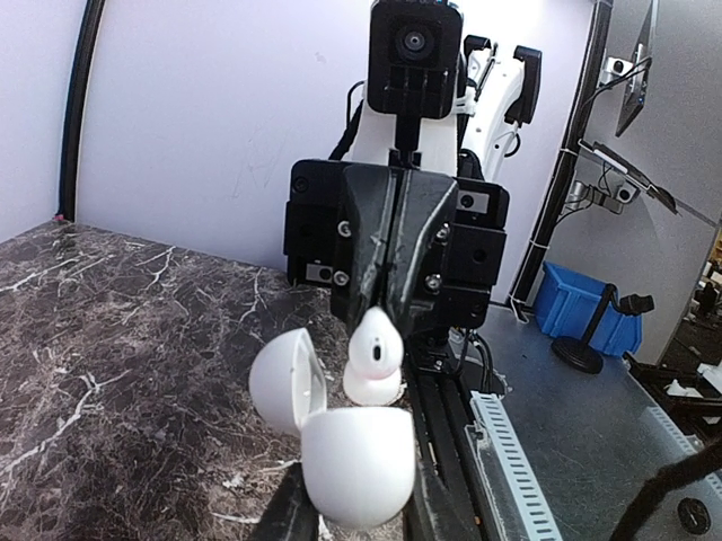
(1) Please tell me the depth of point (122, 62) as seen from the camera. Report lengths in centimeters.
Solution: about 61.5 cm
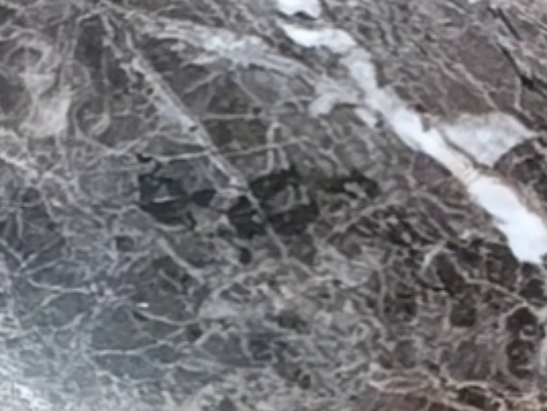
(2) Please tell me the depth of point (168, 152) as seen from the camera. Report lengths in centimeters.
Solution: about 11.7 cm
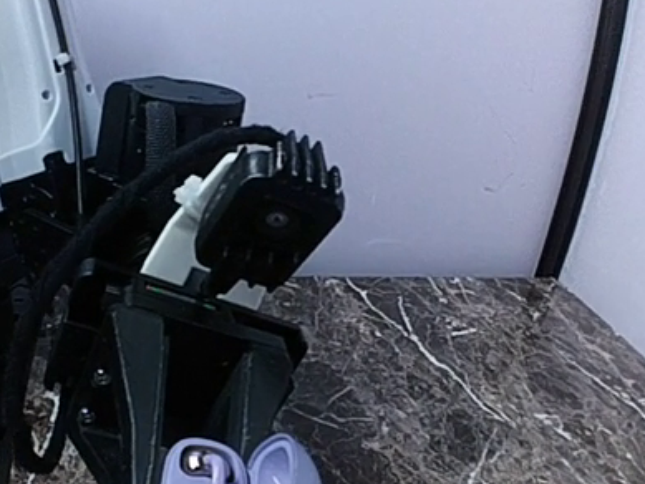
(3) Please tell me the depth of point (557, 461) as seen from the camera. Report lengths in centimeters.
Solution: about 44.8 cm
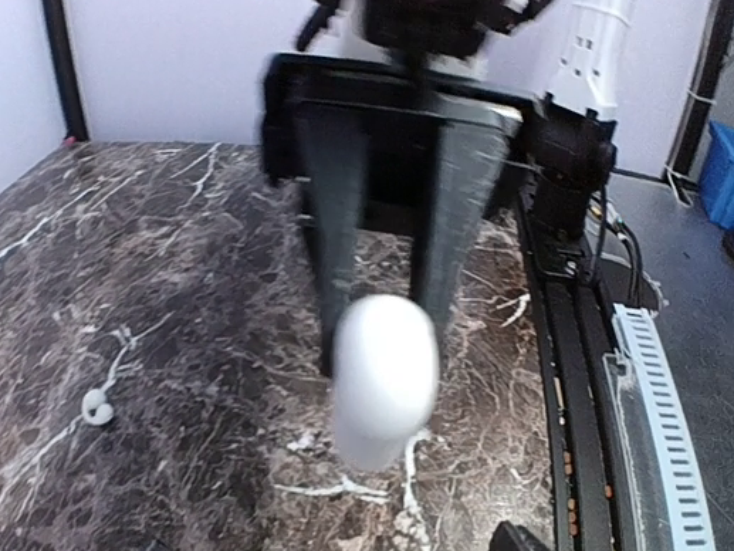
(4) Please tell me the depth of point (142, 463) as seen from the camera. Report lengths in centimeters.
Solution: about 28.1 cm
